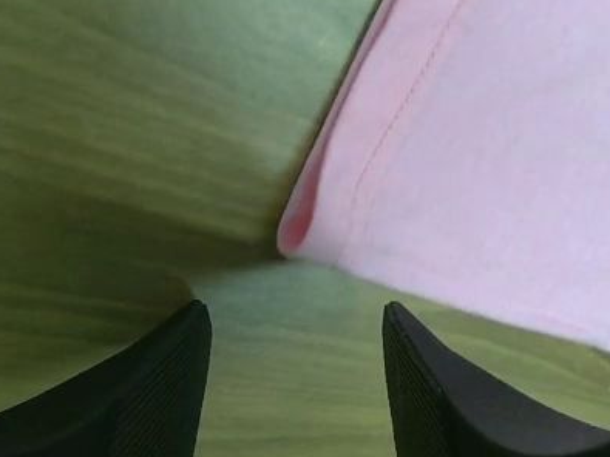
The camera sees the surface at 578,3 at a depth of 16 cm.
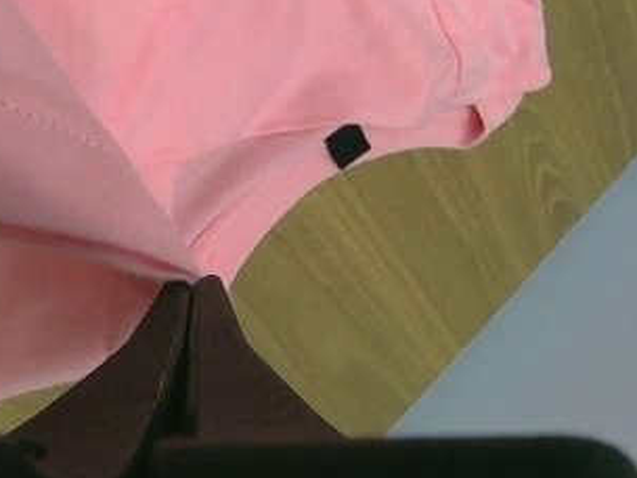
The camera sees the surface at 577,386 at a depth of 47 cm.
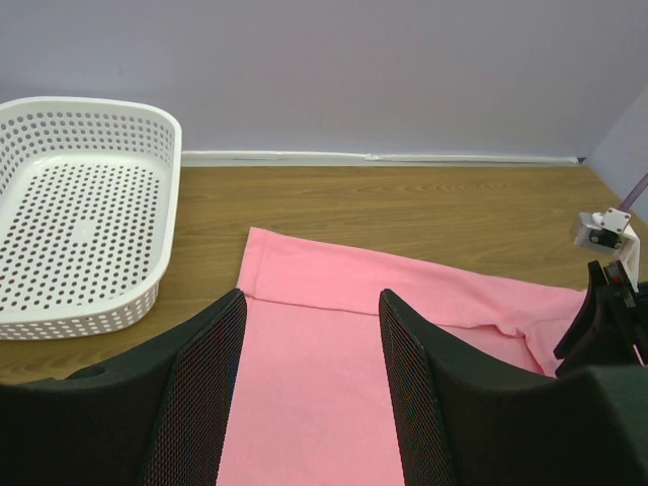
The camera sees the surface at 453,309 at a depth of 54 cm.
